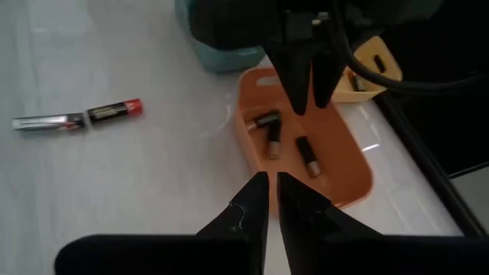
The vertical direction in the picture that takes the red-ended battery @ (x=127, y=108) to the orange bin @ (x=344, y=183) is down.
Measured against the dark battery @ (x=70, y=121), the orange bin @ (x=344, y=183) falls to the right in the image.
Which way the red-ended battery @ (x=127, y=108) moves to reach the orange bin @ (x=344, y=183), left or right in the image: right.
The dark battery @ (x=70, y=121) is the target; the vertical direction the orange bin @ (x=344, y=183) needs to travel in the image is up.
